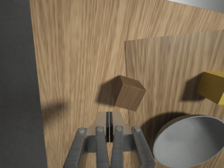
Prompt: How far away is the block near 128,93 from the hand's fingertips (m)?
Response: 0.084 meters

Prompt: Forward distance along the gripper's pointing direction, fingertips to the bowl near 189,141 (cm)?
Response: 12.4 centimeters

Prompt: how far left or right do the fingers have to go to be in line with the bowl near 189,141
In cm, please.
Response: Right 24.2 centimeters

